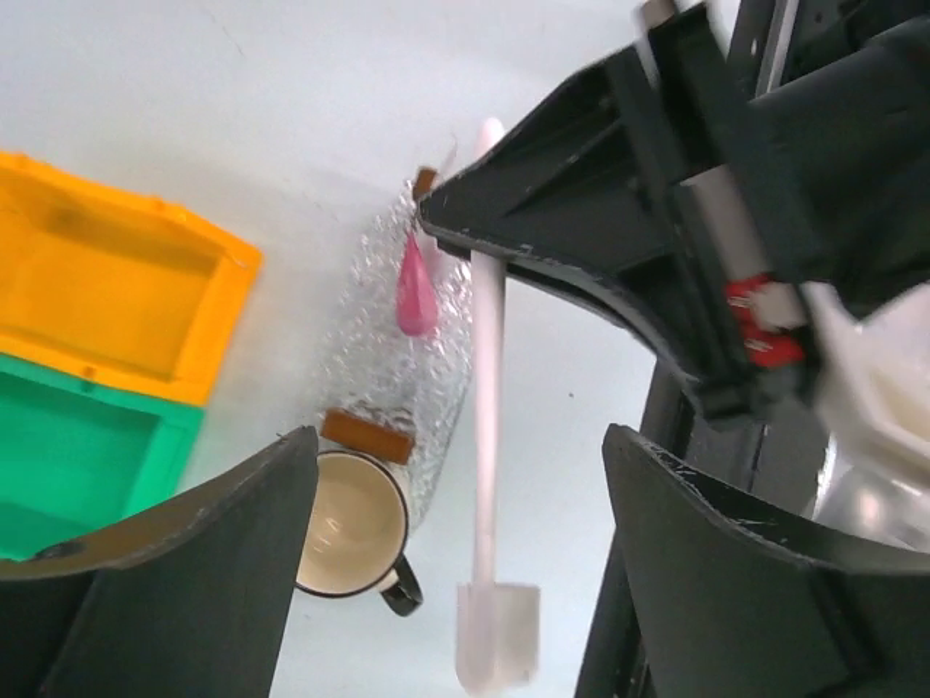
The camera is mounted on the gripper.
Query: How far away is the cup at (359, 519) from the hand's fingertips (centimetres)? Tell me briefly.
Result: Measured at the fingertips, my distance to the cup at (359, 519) is 24.8 centimetres.
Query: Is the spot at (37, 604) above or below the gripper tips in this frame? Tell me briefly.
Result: In the frame, the spot at (37, 604) is below the gripper tips.
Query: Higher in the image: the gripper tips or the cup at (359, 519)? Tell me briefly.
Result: In the image, the gripper tips appear higher than the cup at (359, 519).
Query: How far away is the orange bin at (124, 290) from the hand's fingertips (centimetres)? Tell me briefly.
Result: Measured at the fingertips, my distance to the orange bin at (124, 290) is 38.6 centimetres.
